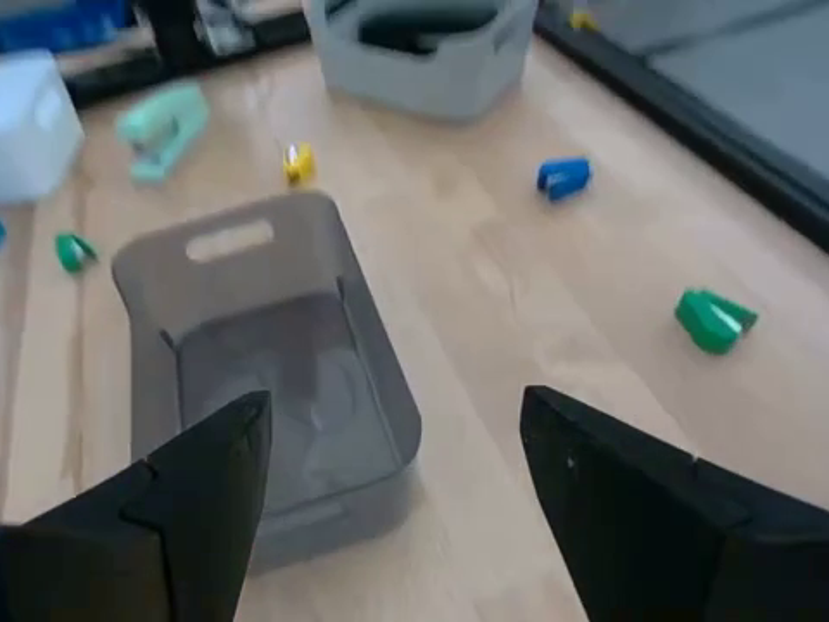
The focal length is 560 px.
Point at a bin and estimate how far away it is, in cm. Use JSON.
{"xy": [244, 291], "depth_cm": 38.4}
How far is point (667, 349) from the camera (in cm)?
33.0
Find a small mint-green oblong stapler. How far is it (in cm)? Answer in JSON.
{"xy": [159, 126], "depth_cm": 51.8}
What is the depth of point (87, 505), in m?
0.062
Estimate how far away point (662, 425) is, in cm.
30.0
